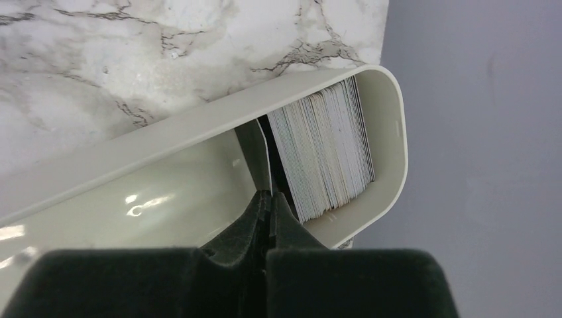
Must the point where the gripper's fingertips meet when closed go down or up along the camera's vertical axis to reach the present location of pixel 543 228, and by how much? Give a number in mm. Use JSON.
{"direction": "down", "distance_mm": 30}

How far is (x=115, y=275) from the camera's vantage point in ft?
0.104

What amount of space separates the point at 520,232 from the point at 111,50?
0.304 meters

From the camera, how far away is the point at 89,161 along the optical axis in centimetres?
14.0

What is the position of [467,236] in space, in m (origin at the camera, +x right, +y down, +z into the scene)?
(0.159, 0.065, 0.245)

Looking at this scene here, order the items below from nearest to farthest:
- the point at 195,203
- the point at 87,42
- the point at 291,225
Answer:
the point at 291,225
the point at 87,42
the point at 195,203

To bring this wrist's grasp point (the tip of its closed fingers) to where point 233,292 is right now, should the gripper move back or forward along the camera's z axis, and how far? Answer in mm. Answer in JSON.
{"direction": "back", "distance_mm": 98}

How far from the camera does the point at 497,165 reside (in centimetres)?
22.4

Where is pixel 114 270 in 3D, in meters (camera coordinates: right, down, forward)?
(-0.019, 0.012, 0.032)

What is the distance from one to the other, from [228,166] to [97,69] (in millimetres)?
100

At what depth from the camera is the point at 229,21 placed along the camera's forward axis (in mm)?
193

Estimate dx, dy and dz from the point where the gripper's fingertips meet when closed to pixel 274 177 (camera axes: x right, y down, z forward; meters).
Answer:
(0.000, -0.008, 0.036)

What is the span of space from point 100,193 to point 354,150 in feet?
0.541

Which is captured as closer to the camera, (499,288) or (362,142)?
(362,142)

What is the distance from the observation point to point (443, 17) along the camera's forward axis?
0.829ft

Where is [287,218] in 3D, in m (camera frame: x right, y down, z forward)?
(0.002, 0.021, 0.102)

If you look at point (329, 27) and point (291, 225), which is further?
point (329, 27)

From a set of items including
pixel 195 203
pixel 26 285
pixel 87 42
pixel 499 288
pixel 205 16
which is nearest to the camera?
pixel 26 285

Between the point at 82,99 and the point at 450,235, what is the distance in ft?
0.984

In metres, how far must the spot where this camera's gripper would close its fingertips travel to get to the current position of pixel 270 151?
0.036

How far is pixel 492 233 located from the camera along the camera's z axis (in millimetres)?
230

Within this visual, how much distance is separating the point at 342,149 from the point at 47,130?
17.4 cm

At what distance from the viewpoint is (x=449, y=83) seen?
0.827 feet

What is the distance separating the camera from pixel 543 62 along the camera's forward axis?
0.648 feet

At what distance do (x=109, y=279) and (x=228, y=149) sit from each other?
0.592 ft

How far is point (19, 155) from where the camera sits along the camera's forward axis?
15.1cm

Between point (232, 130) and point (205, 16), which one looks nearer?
point (205, 16)
